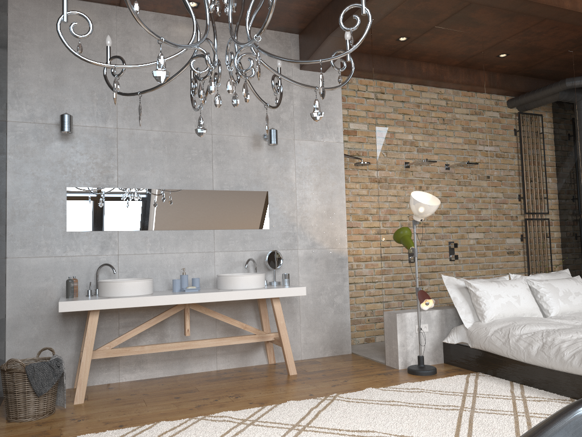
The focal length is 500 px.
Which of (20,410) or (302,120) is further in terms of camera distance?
(302,120)

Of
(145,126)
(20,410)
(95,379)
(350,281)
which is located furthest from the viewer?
(350,281)

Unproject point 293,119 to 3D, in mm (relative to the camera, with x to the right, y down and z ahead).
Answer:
(26, -1021, 5217)

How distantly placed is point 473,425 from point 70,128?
3701 mm

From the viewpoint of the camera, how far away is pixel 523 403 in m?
3.41

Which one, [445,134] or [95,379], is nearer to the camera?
[95,379]

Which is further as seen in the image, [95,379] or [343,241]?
[343,241]

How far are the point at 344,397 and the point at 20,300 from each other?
2.72 meters

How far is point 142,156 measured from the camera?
15.0 ft

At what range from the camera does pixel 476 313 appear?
4544 millimetres

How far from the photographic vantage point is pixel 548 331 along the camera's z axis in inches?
155

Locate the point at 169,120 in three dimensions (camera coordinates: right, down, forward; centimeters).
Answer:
(-114, -91, 471)

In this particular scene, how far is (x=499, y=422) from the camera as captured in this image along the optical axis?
120 inches

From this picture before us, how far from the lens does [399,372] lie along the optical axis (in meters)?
4.39

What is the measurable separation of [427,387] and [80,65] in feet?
13.0

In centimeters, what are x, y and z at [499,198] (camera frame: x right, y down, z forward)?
(223, -21, 540)

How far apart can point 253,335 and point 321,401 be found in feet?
3.83

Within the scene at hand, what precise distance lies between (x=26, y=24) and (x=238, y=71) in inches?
112

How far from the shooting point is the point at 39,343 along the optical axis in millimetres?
4150

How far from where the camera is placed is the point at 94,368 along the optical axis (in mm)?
4301

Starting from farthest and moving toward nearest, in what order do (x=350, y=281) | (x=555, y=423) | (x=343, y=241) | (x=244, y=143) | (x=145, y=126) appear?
(x=350, y=281) → (x=343, y=241) → (x=244, y=143) → (x=145, y=126) → (x=555, y=423)

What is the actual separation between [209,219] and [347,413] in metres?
2.25

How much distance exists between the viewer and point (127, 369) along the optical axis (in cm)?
440
